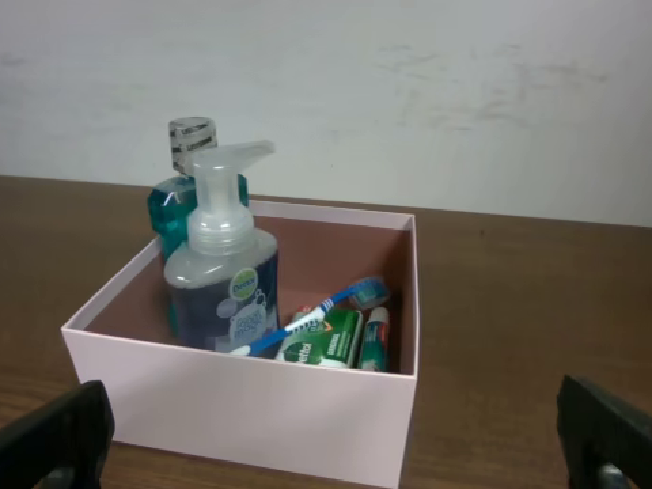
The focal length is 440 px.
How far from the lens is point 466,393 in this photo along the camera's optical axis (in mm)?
328

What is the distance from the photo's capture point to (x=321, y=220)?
1.286ft

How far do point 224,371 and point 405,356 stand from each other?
113mm

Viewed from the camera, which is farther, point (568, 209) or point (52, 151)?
point (52, 151)

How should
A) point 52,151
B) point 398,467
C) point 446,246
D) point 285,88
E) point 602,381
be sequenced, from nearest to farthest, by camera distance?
point 398,467
point 602,381
point 446,246
point 285,88
point 52,151

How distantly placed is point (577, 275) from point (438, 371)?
237 millimetres

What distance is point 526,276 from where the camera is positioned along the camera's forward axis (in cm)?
47.3

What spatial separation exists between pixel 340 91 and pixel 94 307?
417 millimetres

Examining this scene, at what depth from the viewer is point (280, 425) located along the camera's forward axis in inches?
9.65

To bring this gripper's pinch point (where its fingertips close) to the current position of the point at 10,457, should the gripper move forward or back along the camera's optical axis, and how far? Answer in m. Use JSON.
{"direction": "back", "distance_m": 0.029}

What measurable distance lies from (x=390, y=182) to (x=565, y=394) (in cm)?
54.2

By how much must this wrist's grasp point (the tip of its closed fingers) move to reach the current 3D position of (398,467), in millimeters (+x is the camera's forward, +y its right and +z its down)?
(152, 42, 91)

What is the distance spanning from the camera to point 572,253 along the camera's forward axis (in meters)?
0.522

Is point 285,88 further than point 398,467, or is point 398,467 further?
point 285,88

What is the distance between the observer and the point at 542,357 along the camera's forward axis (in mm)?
363

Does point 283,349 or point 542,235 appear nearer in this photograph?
point 283,349

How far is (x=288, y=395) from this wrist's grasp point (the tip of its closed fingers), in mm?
145

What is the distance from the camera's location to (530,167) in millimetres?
580

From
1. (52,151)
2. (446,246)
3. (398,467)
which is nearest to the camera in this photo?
(398,467)

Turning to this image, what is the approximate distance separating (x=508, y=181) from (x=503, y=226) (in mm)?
63

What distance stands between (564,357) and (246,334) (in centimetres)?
26.1

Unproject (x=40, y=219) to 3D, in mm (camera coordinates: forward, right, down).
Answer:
(565, -370, -33)

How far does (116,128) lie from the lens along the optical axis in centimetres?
63.9

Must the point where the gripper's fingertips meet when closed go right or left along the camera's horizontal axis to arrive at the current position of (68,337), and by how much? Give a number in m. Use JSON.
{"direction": "left", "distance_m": 0.143}

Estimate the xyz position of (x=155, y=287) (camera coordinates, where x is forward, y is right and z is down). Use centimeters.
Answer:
(32.7, -12.7, 3.2)

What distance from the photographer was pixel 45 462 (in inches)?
2.91

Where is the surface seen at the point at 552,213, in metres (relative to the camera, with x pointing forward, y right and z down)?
(0.605, 0.311, -0.042)
